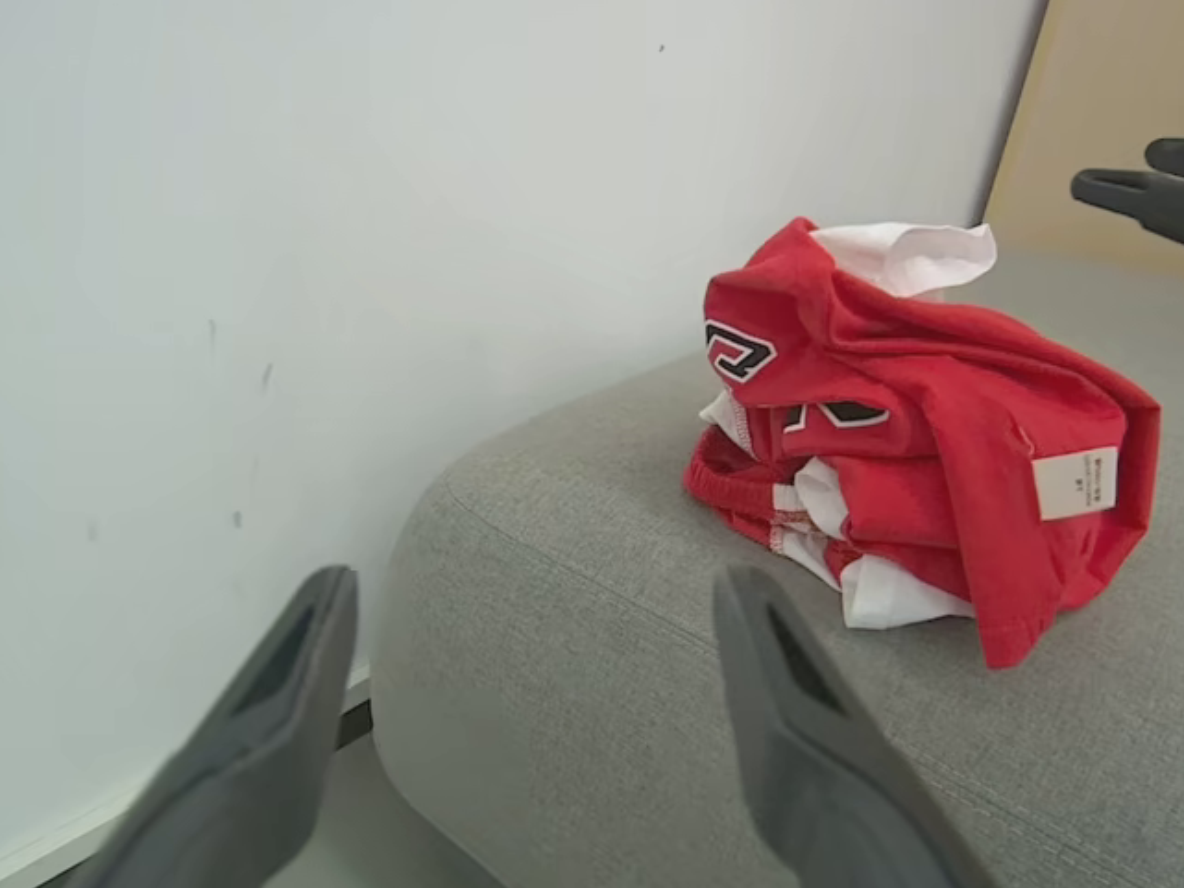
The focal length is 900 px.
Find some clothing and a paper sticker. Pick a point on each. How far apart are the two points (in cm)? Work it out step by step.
Clothing: at (926, 455), depth ≈ 37.8 cm
Paper sticker: at (1083, 473), depth ≈ 35.9 cm
Gap across the image ≈ 5.8 cm
Depth gap = 37.8 - 35.9 = 1.9 cm
Distance = √(gap across the image² + depth gap²) = √(5.8² + 1.9²) = 6.1 cm
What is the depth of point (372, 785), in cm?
72.6
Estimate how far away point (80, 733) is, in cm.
56.2
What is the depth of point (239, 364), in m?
0.542
